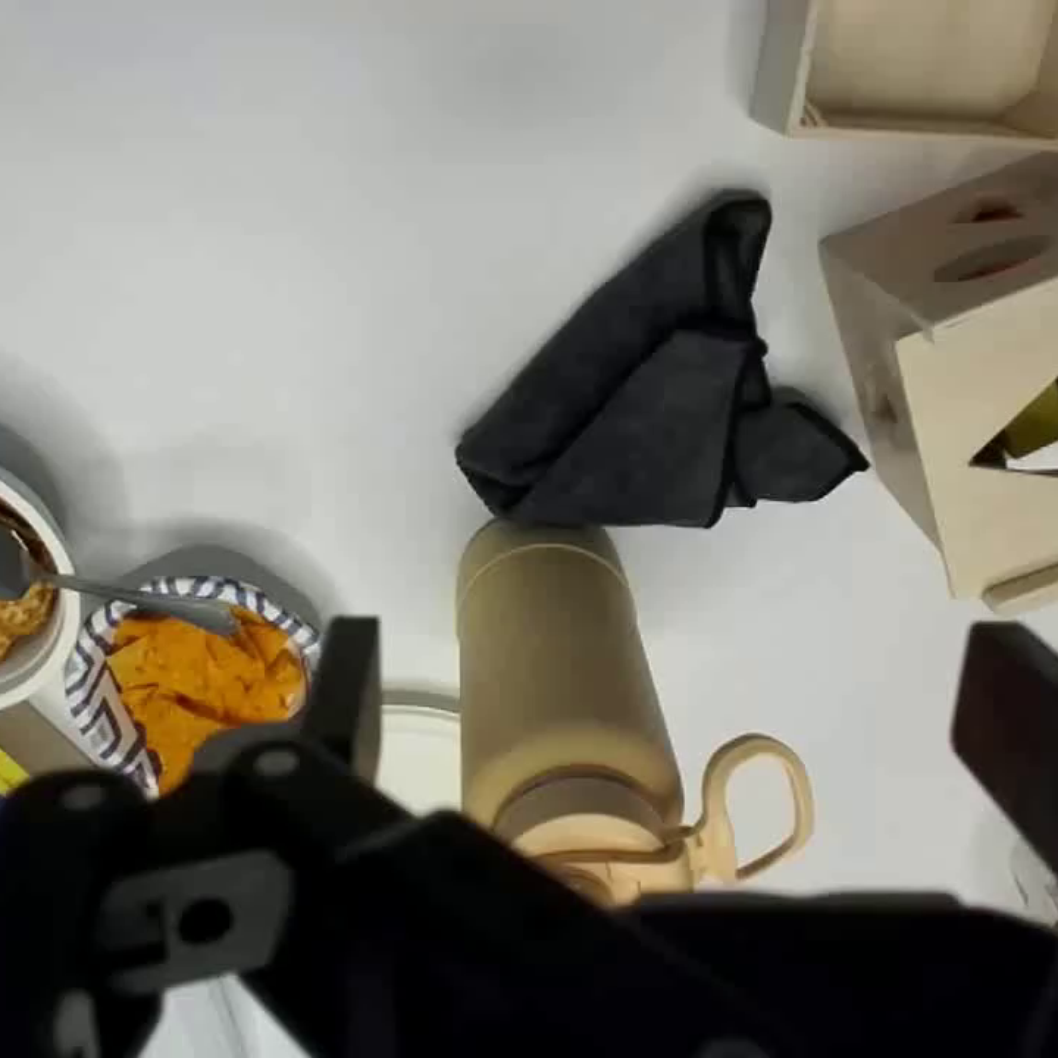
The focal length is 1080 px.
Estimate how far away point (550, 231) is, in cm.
51.8
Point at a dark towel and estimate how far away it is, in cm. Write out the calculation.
Position in the image: (638, 431)
Opposite edges: (459, 462), (765, 347)
Size in the image = √((765 − 459)² + (462 − 347)²) = 327 px
Physical size ≈ 16.0 cm
Distance = focal length × physical size ÷ size in the image = 1080 × 16.0 ÷ 327 = 52.8 cm
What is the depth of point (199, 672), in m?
0.590
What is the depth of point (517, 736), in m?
0.419
